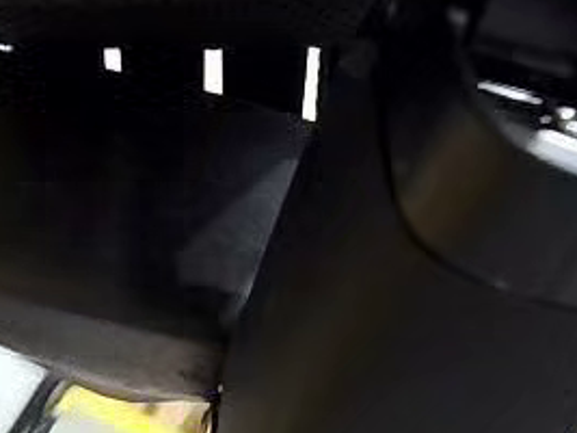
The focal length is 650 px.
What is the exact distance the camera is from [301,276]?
69 mm

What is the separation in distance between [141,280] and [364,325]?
33mm

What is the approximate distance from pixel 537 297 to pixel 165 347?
4.6 centimetres

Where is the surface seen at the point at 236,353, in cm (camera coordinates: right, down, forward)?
(-0.7, 1.7, 8.0)

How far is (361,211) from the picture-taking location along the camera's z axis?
0.061 metres

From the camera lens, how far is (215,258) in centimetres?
8.4

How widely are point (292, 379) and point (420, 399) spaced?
1.3 cm

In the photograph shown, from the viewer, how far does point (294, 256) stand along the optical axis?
70 millimetres

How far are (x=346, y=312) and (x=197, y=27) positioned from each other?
3.8 cm

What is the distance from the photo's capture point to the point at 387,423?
0.226 ft

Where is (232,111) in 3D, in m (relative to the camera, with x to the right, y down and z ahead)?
(-0.008, -0.014, 0.088)

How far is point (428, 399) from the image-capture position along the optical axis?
0.219 ft

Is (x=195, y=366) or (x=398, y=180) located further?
(x=195, y=366)

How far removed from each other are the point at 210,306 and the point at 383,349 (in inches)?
1.05

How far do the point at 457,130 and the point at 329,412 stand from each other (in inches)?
1.29

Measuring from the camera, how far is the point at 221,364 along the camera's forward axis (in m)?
0.084

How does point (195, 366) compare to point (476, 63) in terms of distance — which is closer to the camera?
point (476, 63)

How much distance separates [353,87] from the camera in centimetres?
6.1

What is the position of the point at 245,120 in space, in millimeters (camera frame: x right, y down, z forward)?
(-6, -13, 88)

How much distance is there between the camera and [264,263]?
7.7cm
